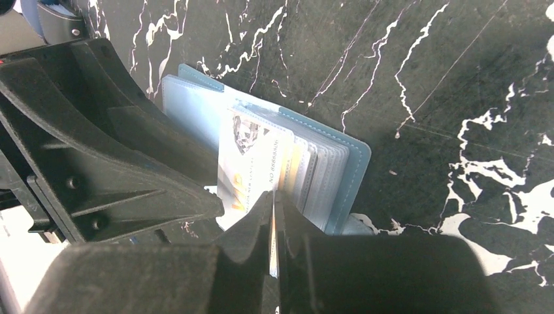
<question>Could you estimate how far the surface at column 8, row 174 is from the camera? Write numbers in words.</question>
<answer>Six inches</answer>
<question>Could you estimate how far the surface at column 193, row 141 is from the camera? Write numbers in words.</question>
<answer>Seven inches</answer>
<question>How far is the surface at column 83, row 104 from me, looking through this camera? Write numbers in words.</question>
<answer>Six inches</answer>
